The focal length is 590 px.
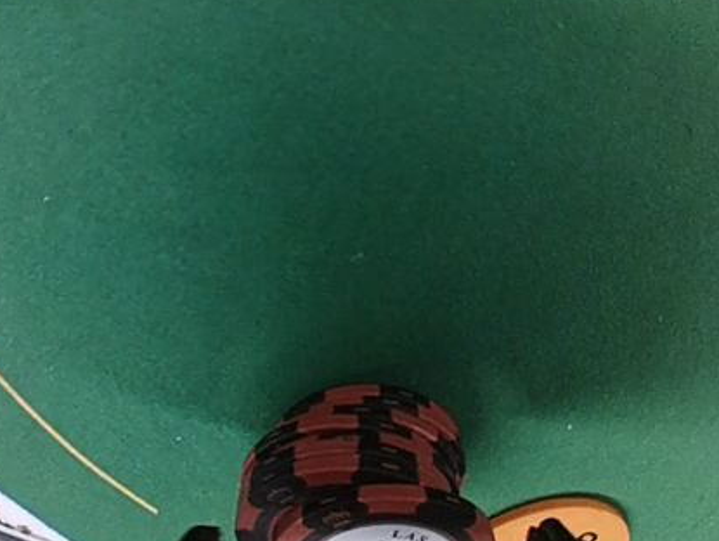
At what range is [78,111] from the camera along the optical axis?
0.084 metres

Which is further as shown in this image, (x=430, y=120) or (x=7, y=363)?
(x=7, y=363)

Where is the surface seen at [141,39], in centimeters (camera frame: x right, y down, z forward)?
(-3.2, -3.4, 7.9)

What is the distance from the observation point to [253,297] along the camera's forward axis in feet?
0.329

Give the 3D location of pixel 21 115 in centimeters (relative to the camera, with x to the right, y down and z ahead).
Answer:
(-5.5, -2.5, 8.4)

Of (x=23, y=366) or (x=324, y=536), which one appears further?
(x=23, y=366)

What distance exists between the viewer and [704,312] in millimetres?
103

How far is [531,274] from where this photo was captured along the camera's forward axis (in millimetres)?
98

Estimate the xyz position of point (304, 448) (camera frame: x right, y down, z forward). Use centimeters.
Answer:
(-0.9, 2.9, 9.3)

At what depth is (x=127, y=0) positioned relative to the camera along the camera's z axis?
76mm

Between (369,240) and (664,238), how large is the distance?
52 millimetres

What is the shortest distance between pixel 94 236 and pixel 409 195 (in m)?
0.054

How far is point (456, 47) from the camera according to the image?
8.0cm

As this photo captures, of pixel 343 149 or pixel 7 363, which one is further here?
pixel 7 363

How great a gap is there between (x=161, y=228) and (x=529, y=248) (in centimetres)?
6.1

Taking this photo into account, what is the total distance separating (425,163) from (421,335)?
32 mm

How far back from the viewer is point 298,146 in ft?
0.286

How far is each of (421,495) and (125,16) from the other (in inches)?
3.35

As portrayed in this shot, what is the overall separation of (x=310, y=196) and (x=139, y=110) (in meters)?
0.030

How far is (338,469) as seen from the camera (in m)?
0.089

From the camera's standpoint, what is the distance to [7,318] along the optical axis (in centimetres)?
10.3
